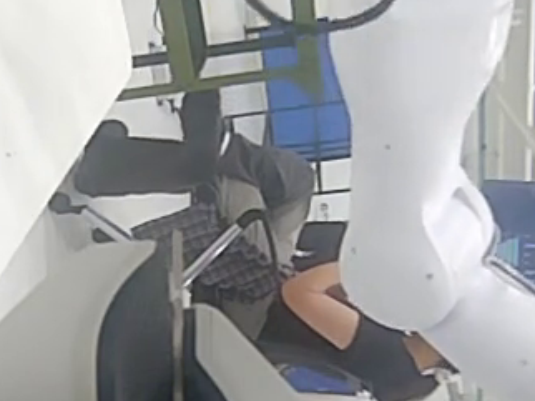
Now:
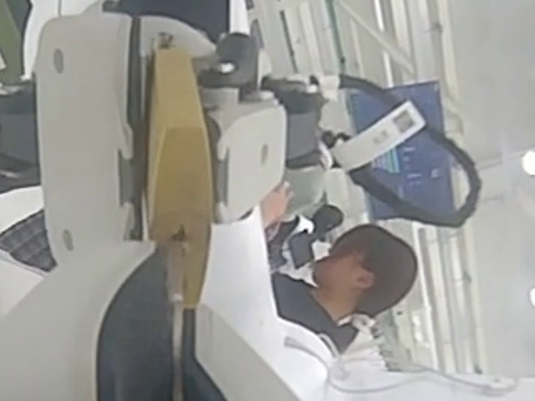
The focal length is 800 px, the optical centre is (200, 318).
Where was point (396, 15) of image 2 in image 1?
out of view
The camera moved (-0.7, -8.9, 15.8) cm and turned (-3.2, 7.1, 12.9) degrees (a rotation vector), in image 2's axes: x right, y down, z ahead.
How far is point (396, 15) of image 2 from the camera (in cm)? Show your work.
Match in image 1: out of view, so can't triangulate
Estimated depth: about 523.9 cm
